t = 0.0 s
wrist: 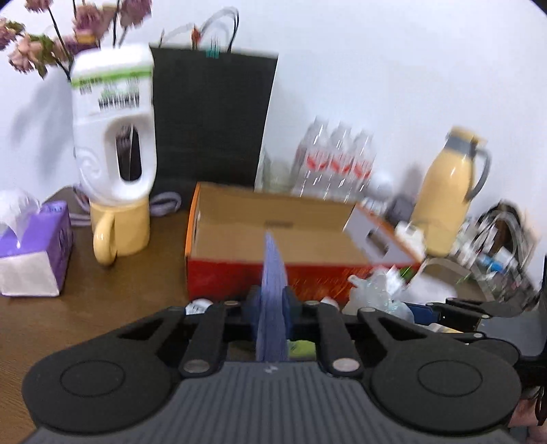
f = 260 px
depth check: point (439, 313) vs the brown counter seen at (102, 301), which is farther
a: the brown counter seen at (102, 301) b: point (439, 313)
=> a
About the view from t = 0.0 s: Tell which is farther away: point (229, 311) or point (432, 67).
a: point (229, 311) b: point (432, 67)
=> b
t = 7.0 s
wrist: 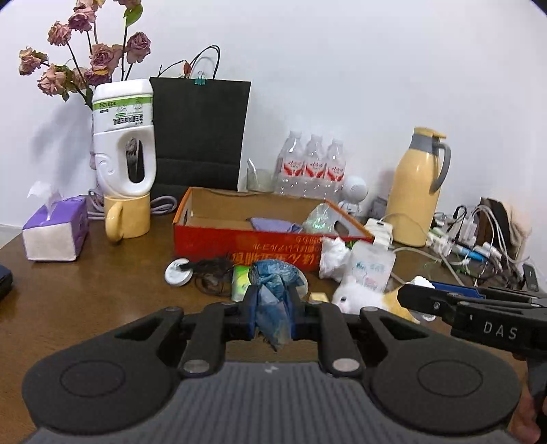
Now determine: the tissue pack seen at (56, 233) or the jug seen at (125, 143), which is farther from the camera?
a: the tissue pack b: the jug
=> b
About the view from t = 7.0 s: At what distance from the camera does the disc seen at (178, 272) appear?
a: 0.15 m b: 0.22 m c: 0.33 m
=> c
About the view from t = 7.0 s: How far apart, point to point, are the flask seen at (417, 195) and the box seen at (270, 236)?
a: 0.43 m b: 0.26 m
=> a
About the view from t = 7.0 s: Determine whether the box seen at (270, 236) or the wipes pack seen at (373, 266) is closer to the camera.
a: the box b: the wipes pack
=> b
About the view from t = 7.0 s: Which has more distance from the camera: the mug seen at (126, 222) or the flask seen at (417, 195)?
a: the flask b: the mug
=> a
